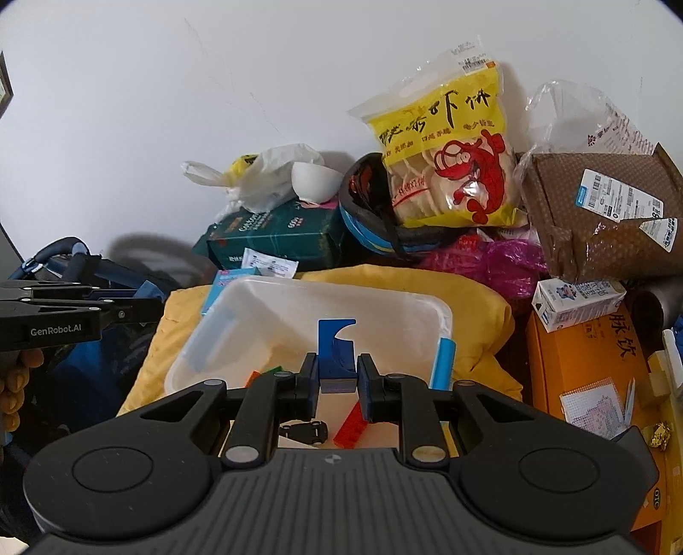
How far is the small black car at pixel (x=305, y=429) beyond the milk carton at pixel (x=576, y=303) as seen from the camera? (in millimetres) 85 millimetres
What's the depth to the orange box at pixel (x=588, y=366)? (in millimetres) 257 millimetres
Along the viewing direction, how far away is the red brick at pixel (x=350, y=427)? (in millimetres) 362 millimetres
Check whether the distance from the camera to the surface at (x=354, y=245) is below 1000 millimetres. Yes
